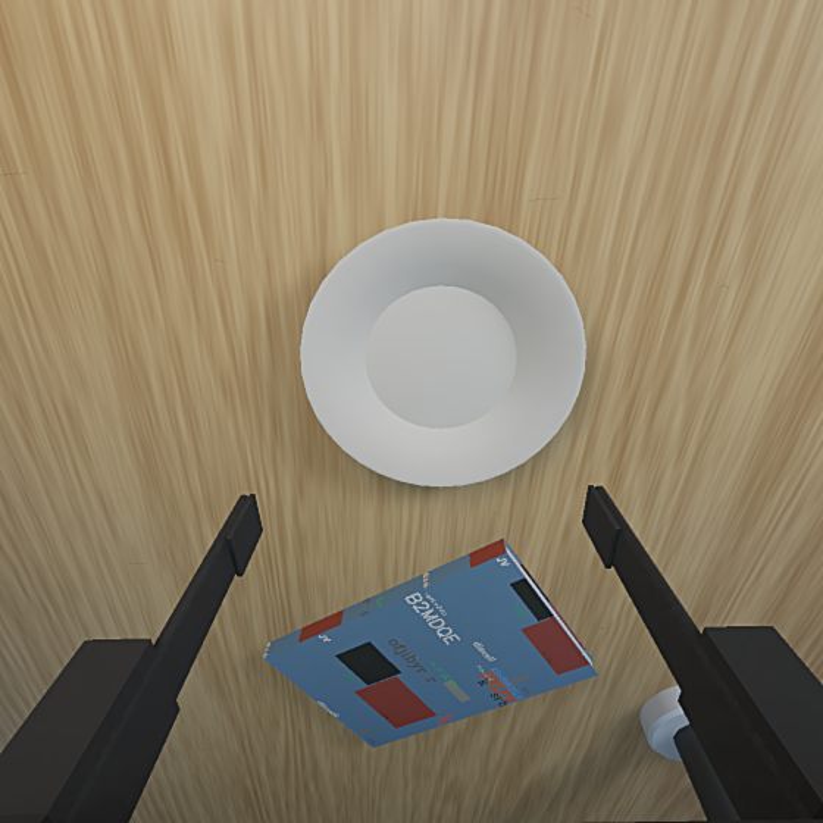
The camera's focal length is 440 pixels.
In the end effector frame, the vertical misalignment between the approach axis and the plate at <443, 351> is 0.8 cm up.
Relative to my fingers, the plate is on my right.
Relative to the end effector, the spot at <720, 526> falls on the right.
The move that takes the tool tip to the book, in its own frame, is 1.7 cm to the right, 24.3 cm down and 13.0 cm forward.
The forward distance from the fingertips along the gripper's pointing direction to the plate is 13.3 cm.
